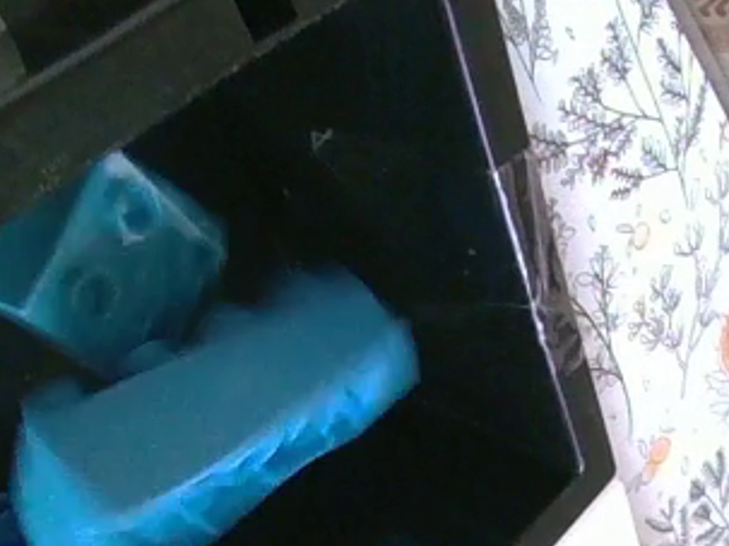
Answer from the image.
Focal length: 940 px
Question: How far off is the point at 415,15 from whoever took this picture?
Answer: Roughly 13.1 cm.

Question: How far off is the point at 660,232 from whoever took this picture?
Answer: Roughly 31.3 cm.

Question: How far off is the point at 448,193 from whoever took this picture?
Answer: Roughly 15.1 cm.

Question: How far off is the point at 489,143 from whoever took this picture?
Answer: Roughly 13.9 cm.

Question: How far off is the point at 386,436 from whoever took this picture?
Answer: Roughly 20.3 cm.

Question: How far off is the point at 624,412 from whoever took this picture?
Answer: Roughly 32.6 cm.

Question: What's the distance from my viewpoint to the point at 405,383?
Answer: Roughly 19.0 cm.

Question: Quick check: how far is the point at 660,232 from the point at 624,412?
Answer: Roughly 6.5 cm.

